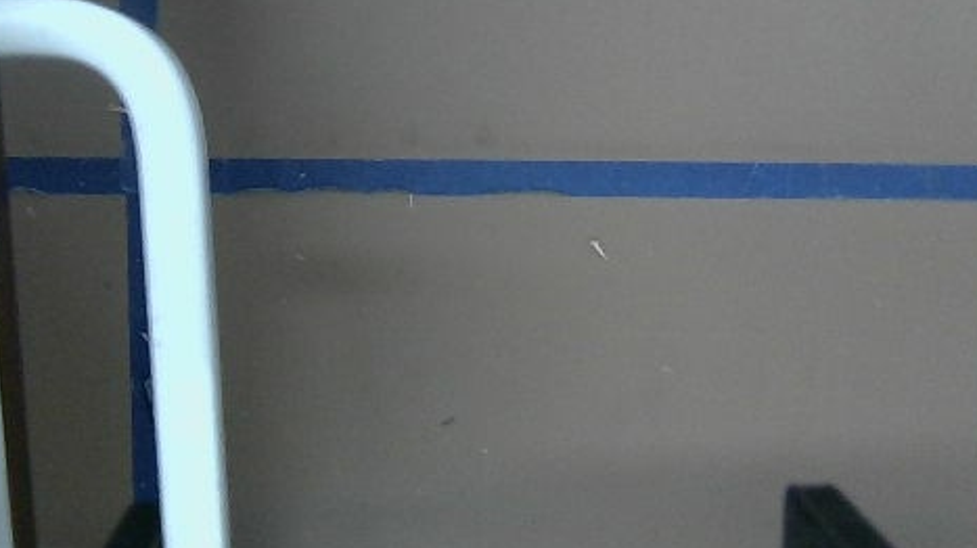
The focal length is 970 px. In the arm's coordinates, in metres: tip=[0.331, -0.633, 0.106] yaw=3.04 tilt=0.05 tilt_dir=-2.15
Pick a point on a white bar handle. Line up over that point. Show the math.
White bar handle: pixel (178, 281)
Spot straight below the gripper: (444, 354)
Gap right in the picture ~ -0.047 m
Gap up in the picture ~ 0.040 m
Picture right, in the arm's axes = (cos(yaw), sin(yaw)) = (cos(3.04), sin(3.04)) = (-0.995, 0.101)
Picture up, in the arm's axes = (-sin(yaw), cos(yaw)) = (-0.101, -0.995)
Move = gap right * picture right + gap up * picture up = -0.047 * (-0.995, 0.101) + 0.040 * (-0.101, -0.995) = (0.043, -0.045) m
New position = tip + move = (0.331, -0.633) + (0.043, -0.045) = (0.374, -0.678) m
Length of the move = sqrt(0.043**2 + (-0.045)**2) = 0.062 m
Lined up to begin with (within 0.02 m)? 0.062 >= 0.02, so no
